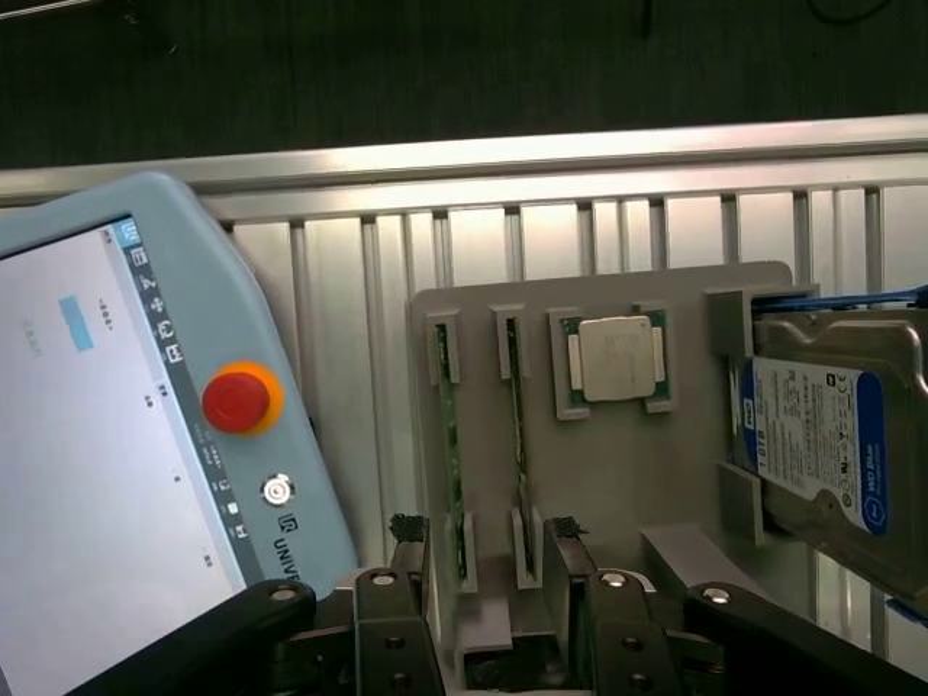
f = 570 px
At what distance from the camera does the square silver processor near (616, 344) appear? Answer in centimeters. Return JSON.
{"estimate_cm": 29.7}
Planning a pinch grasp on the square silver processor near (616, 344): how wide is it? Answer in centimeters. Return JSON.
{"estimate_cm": 3.8}
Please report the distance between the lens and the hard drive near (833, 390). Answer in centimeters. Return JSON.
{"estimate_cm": 21.9}
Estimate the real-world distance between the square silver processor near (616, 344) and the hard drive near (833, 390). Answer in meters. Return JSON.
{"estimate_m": 0.102}
